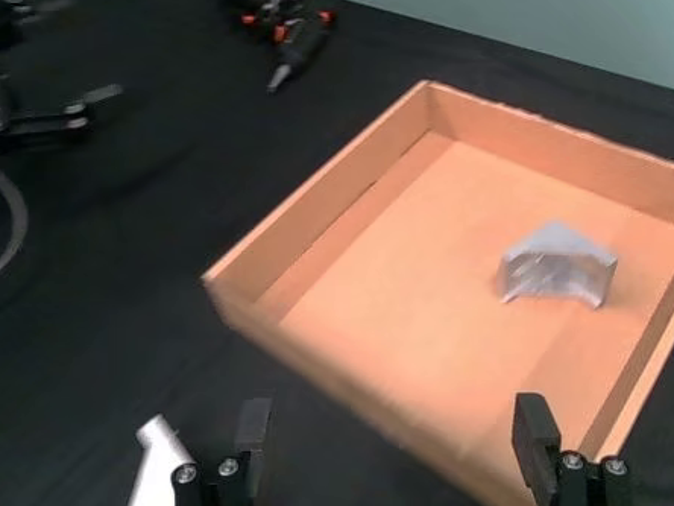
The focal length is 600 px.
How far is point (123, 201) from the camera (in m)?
0.409
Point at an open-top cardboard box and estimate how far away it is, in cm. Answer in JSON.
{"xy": [362, 281], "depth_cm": 33.8}
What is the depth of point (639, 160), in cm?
33.4
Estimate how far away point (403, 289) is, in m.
0.331
